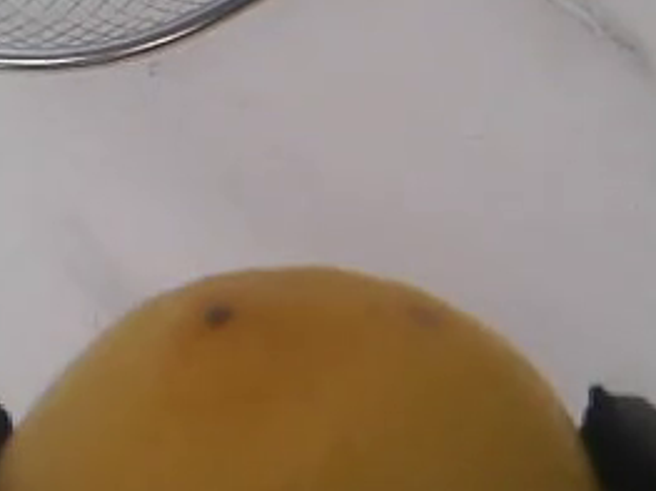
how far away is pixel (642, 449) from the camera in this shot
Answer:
About 10.5 centimetres
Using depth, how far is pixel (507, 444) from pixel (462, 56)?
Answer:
About 30.9 centimetres
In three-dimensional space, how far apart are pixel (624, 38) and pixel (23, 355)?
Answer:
About 21.4 centimetres
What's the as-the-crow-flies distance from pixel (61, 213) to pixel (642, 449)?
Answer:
About 29.5 centimetres
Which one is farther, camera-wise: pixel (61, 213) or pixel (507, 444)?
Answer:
Pixel (61, 213)
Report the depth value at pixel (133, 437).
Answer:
About 9.1 centimetres
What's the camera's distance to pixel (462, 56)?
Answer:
About 39.4 centimetres
